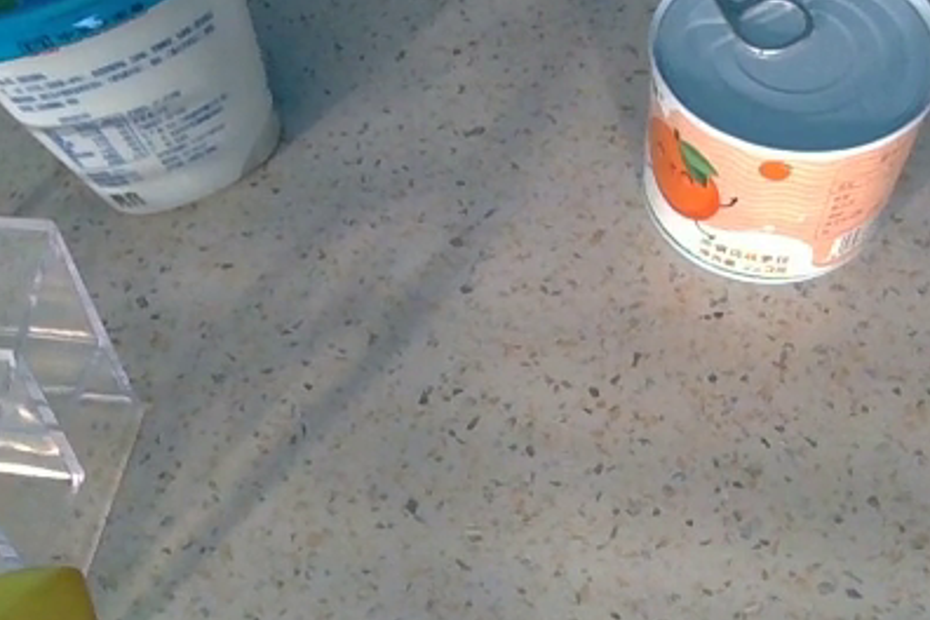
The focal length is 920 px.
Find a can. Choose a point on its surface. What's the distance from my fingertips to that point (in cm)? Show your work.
Where the fingertips would meet: pixel (519, 614), depth: about 9.3 cm
Can: pixel (797, 57), depth: about 23.4 cm
Ahead = object depth - fingertip depth = 23.4 - 9.3 = 14.1 cm
Right of the fingertips: about 7.3 cm
Down from the fingertips: about -9.0 cm
Distance = sqrt(ahead^2 + right^2 + down^2) = sqrt(14.1^2 + 7.3^2 + (-9.0)^2) = 18.3 cm
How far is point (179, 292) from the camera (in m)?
0.286
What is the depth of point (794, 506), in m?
0.235
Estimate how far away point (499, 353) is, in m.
0.265
